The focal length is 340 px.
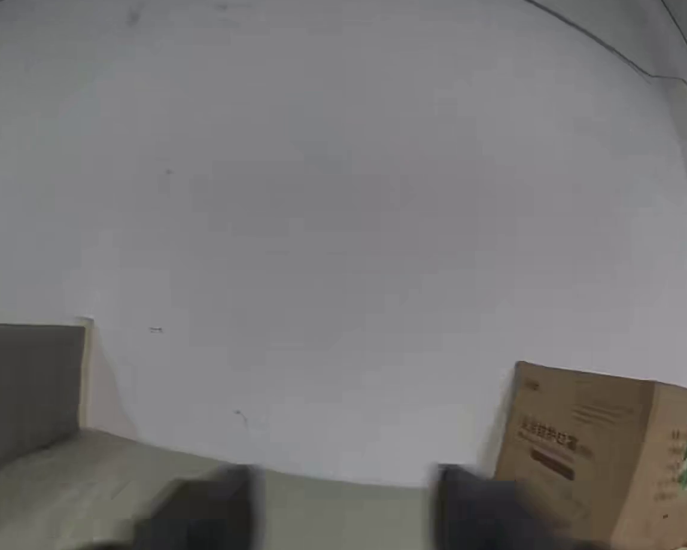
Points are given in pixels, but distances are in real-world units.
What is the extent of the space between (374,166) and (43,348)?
47.08 inches

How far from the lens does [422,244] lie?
1.136 meters

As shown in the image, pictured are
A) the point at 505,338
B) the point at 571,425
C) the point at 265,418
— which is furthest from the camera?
the point at 505,338

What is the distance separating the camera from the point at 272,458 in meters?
0.971

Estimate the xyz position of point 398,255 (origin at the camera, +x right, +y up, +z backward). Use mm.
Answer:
(183, 66, -1122)

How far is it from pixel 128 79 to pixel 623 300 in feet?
7.731

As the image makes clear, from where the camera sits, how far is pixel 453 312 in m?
1.111

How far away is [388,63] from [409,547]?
1.637 m

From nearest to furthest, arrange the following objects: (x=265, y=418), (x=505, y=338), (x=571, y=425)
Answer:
1. (x=571, y=425)
2. (x=265, y=418)
3. (x=505, y=338)

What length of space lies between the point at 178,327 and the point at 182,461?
43.2 cm

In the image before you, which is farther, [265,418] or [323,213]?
[323,213]

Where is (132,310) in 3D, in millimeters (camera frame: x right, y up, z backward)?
(-711, -99, -1005)

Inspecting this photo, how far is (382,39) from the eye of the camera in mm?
1270

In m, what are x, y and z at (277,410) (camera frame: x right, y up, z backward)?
(-0.211, -0.424, -1.002)

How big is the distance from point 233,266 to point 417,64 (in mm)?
1102

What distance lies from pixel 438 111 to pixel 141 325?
1338mm

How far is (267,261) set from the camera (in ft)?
3.535

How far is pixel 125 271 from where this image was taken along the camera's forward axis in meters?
1.024

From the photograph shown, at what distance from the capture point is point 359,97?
120.6 cm

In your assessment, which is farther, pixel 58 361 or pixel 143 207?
pixel 143 207

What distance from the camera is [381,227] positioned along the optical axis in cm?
113.1

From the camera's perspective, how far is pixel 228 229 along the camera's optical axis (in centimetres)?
108.2

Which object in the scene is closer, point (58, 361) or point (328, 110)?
point (58, 361)
